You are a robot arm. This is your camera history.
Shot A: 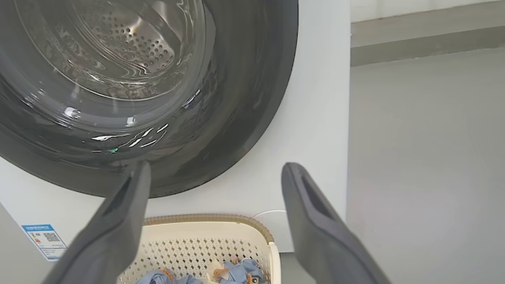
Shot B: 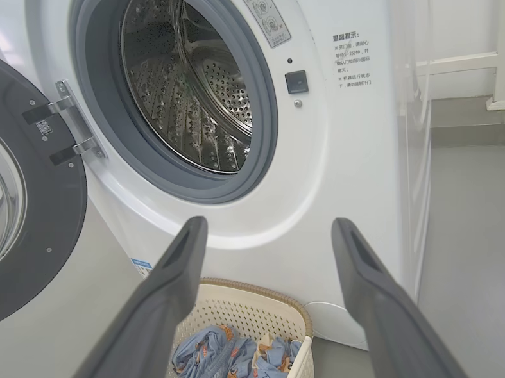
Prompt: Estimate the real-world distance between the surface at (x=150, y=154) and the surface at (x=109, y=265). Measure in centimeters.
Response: 59.6 cm

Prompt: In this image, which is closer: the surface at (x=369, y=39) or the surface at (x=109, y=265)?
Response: The surface at (x=369, y=39)

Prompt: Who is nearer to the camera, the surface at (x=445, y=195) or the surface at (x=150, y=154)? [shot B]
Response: The surface at (x=150, y=154)

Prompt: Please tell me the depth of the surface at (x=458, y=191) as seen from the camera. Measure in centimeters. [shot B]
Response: 83.2 cm

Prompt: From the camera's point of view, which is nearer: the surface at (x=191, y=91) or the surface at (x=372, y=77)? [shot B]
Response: The surface at (x=372, y=77)

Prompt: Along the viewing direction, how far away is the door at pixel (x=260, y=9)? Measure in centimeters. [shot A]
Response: 32.7 cm

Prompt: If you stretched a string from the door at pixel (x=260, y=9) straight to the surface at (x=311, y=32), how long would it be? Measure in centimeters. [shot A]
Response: 8.4 cm

